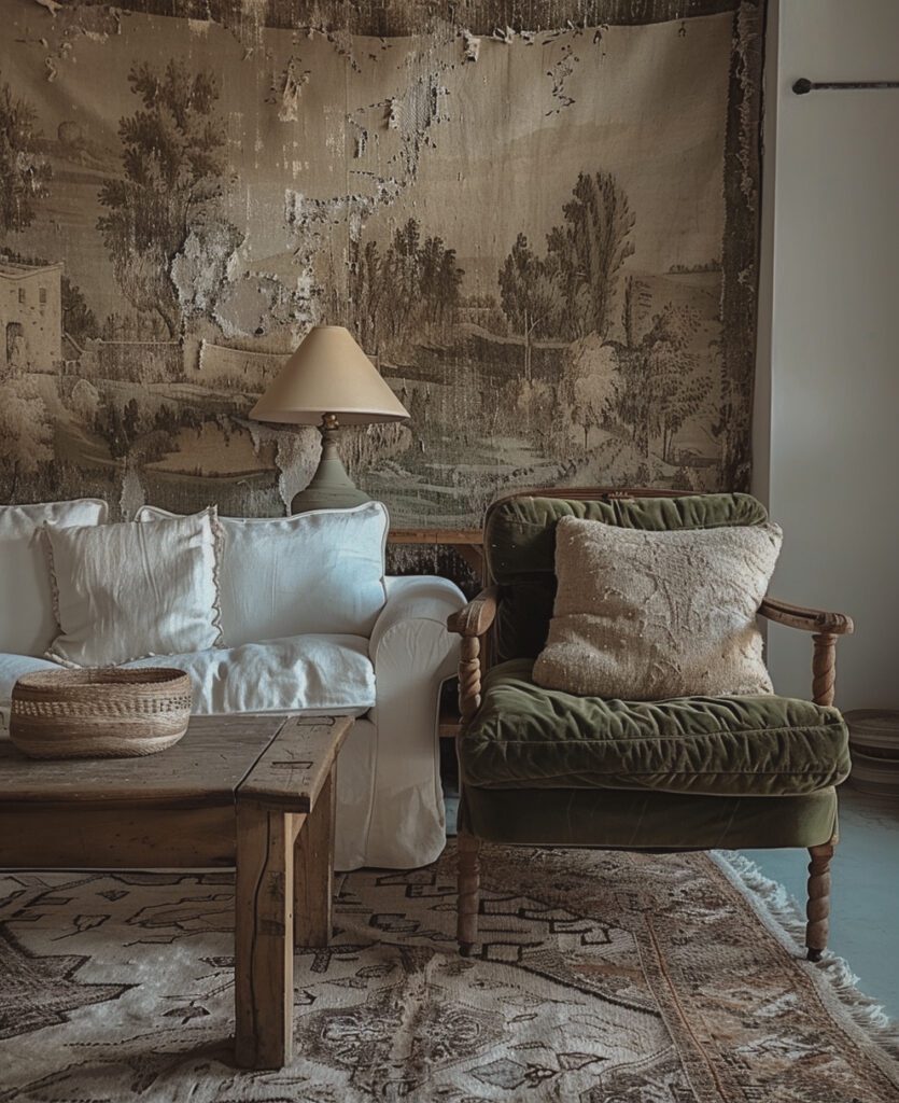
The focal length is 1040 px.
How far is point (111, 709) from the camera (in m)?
1.580
